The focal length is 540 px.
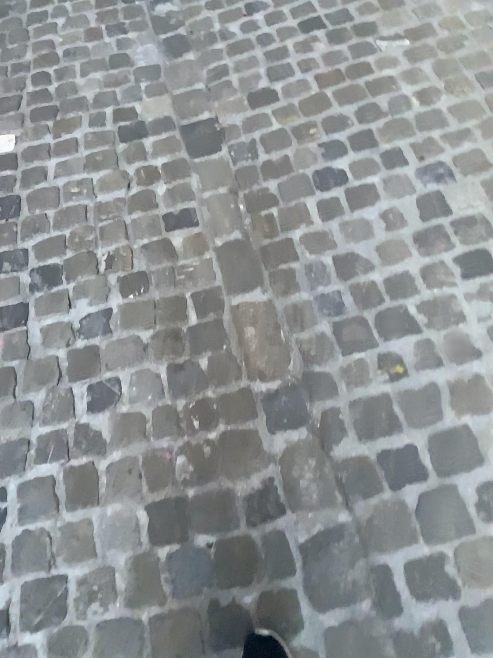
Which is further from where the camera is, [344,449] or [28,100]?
[28,100]

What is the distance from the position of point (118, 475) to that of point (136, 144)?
110 centimetres

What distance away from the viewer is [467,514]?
108 cm

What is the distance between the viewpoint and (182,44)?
2.06m

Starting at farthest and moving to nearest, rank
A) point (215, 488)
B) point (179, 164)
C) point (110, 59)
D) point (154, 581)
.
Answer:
point (110, 59) > point (179, 164) > point (215, 488) > point (154, 581)

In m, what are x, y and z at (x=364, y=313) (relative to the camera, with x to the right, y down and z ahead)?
(0.30, -0.02, 1.34)

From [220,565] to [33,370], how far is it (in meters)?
0.67

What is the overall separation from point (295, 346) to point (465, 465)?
1.50 feet

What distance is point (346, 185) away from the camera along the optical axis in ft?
5.11

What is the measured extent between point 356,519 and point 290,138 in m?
1.14

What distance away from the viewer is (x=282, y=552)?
1096 mm

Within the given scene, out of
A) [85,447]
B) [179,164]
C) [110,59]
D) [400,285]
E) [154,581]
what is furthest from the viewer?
[110,59]

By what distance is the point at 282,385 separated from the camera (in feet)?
4.24

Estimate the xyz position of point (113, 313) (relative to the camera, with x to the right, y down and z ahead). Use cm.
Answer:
(-35, -2, 144)

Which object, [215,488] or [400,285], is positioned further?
[400,285]

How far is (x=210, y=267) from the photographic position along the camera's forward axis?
1.49 meters

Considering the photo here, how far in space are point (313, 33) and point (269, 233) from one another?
0.93m

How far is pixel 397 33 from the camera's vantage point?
1.87 m

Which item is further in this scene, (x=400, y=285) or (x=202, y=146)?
(x=202, y=146)

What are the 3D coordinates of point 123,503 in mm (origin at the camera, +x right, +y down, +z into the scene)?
(-265, 393, 1178)

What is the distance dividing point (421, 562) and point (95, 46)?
209 centimetres

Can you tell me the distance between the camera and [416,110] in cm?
167

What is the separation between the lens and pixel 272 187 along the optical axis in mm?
1606
